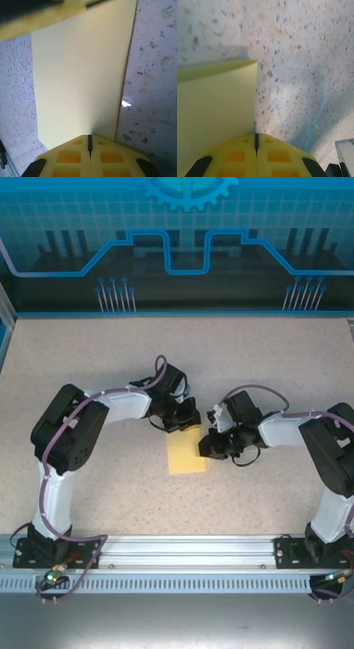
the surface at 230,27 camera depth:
6 cm.
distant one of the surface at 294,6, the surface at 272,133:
The surface at 272,133.
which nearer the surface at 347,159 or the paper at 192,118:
The paper at 192,118.
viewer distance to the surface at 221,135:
7 cm.
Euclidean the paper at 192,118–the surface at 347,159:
9 cm.
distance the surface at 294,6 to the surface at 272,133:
8 cm.
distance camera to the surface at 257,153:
7 cm.
